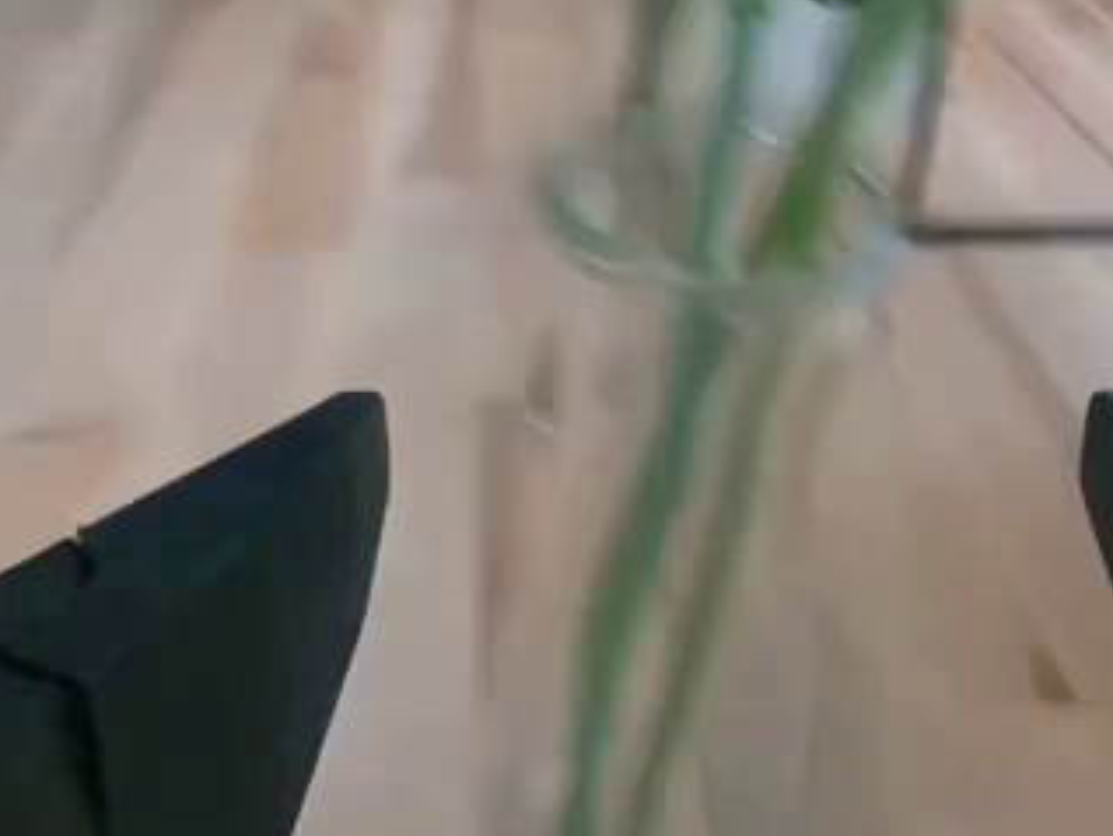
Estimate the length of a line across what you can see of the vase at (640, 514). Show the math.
Physical size ≈ 7.4 cm
Opposite edges: (524, 500), (816, 537)
Apparent size = √((816 - 524)² + (537 - 500)²) = 294 px
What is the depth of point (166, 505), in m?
0.08
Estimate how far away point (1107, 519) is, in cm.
10.5
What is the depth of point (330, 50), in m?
0.51
